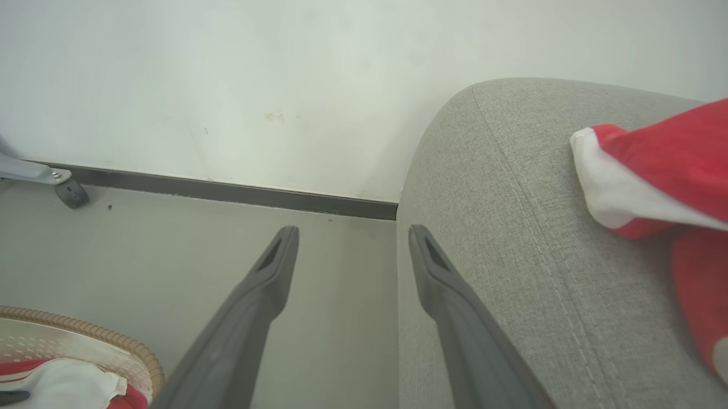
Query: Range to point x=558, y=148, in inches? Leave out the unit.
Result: 7
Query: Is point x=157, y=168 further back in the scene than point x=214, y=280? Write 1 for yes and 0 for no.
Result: 1
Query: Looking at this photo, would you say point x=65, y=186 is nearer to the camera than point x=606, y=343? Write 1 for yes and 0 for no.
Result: 0
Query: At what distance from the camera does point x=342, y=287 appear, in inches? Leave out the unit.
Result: 19
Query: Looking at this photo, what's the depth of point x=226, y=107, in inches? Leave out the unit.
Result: 18
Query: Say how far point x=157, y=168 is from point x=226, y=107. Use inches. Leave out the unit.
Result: 9
